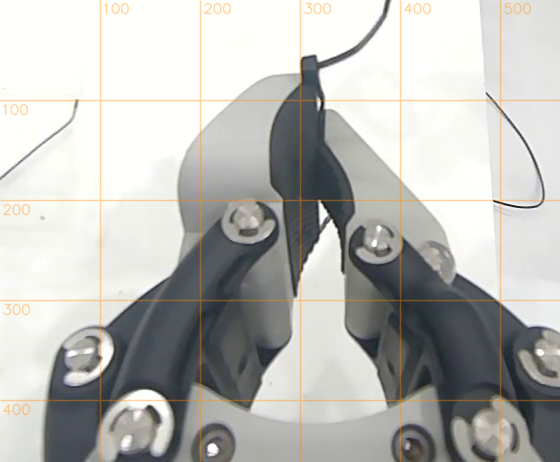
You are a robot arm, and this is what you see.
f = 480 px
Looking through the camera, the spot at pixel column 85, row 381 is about 7.9 centimeters away.
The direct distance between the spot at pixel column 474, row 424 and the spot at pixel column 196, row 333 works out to 4.2 centimeters.
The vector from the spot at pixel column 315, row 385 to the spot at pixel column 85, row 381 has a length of 21.9 centimeters.
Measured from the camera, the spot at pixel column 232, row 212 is 9.2 centimeters away.
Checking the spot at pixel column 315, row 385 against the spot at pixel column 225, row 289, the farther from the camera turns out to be the spot at pixel column 315, row 385.
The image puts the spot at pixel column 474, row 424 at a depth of 6.8 centimeters.
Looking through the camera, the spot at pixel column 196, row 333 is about 8.1 centimeters away.
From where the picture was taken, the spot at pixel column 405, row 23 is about 44.0 centimeters away.
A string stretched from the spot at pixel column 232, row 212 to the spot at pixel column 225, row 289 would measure 1.5 centimeters.
